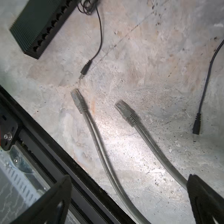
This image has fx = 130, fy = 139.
distance from camera to the black switch @ [43, 25]:
22 centimetres.
EE vertical move in image to aim at the black switch @ [43, 25]:
Up.
sideways alignment to the black switch @ [43, 25]:
15 centimetres left.
